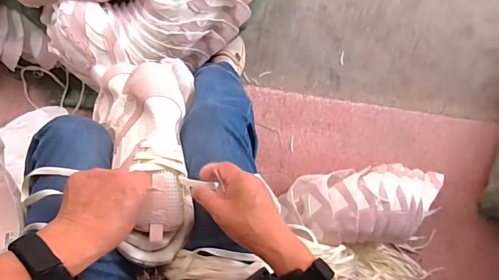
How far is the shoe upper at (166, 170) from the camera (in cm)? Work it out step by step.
Endpoints: (154, 62), (157, 266)
Actual size: about 26.2 cm
Apparent size = sqrt((157 - 154)^2 + (266 - 62)^2) = 204 px
Focal length: about 380 px
Depth = focal length * actual size / apparent size = 380 * 26.2 / 204 = 48.8 cm
